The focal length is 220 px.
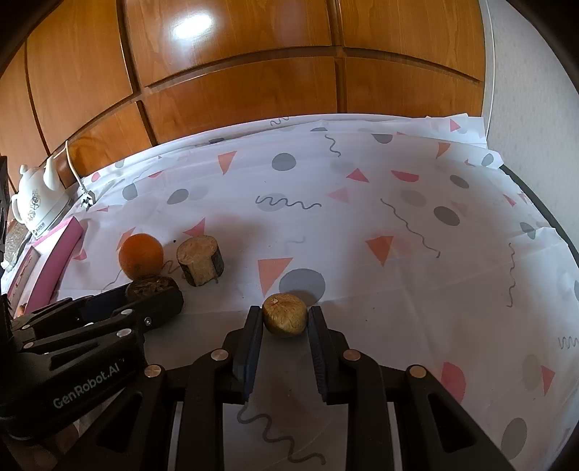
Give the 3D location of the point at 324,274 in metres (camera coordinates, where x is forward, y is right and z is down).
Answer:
(0.150, 0.027, 0.015)

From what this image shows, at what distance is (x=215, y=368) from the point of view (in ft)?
0.23

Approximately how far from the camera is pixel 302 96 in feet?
1.10

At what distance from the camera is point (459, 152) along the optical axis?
0.24 m

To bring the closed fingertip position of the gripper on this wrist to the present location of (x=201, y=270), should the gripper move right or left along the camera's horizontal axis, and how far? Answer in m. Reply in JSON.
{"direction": "left", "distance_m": 0.059}

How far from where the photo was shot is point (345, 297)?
0.445 feet

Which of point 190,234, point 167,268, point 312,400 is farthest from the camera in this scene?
point 190,234

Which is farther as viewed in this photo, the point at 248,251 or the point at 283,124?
the point at 283,124

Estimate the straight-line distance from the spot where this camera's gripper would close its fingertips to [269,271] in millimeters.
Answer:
39

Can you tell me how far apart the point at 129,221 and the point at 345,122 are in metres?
0.38

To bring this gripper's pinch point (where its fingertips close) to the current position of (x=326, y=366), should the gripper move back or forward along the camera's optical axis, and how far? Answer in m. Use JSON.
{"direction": "back", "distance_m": 0.054}

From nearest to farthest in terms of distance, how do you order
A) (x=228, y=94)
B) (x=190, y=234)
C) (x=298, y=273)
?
(x=298, y=273), (x=190, y=234), (x=228, y=94)

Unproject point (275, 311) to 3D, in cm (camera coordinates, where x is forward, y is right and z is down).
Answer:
(11.3, -0.4, 3.0)

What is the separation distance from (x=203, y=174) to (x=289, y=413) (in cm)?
27.5

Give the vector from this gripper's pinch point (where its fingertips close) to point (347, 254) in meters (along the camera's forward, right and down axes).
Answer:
(0.031, 0.046, -0.035)

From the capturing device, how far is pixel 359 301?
5.19 inches

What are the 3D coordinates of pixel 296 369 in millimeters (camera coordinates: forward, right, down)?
(108, 7, 63)

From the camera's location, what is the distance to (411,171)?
0.771 feet

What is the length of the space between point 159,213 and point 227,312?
0.17m

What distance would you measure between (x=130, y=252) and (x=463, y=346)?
0.800ft

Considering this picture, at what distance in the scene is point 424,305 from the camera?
121 millimetres

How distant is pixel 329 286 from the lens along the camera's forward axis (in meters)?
0.14

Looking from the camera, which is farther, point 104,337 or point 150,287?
point 150,287

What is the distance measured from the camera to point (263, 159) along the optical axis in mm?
259

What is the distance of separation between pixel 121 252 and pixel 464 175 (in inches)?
16.25

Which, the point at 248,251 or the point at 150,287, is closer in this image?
the point at 150,287

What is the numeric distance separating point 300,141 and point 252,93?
18.4 cm
